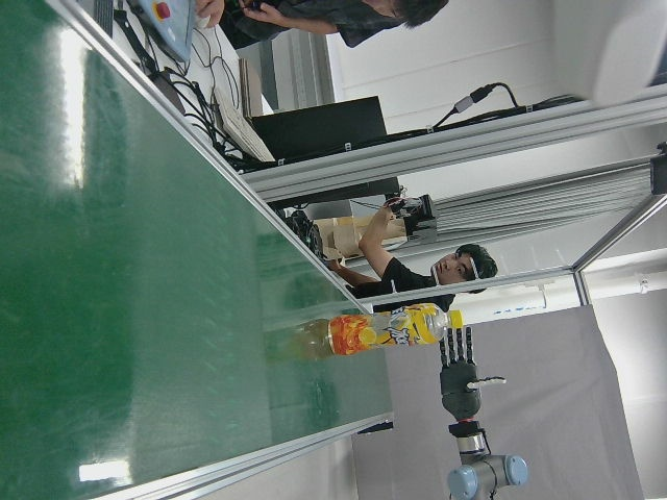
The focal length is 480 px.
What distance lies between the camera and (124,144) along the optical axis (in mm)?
302

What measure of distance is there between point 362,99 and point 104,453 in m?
1.014

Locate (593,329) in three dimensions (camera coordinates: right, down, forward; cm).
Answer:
(91.0, 28.1, 169.1)

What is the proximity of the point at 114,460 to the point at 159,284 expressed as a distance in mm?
109

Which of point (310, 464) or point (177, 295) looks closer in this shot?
point (177, 295)

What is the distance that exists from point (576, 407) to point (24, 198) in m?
1.789

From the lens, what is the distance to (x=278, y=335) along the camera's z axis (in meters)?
0.536

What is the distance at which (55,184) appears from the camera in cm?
23.6

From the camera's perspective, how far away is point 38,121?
0.763 ft

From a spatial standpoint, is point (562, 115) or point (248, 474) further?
point (562, 115)

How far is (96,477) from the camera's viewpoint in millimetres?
230

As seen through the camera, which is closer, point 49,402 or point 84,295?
point 49,402

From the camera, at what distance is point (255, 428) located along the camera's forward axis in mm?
427

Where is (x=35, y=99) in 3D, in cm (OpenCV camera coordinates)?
(-14.6, -7.3, 23.3)

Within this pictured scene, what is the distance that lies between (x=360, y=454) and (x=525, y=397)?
2.031 feet

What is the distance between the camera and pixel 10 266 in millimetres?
203

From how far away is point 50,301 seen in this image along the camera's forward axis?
0.220 metres

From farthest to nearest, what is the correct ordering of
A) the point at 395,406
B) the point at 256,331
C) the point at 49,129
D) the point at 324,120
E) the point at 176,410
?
the point at 395,406 > the point at 324,120 > the point at 256,331 > the point at 176,410 > the point at 49,129

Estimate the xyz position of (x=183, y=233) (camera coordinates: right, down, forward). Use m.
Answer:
(-0.112, -0.012, 0.357)

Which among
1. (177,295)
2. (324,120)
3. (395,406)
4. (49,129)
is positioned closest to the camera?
(49,129)

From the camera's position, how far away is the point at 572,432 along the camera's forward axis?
1.601 m

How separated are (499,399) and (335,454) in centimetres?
62.6

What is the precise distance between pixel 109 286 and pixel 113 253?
0.064ft
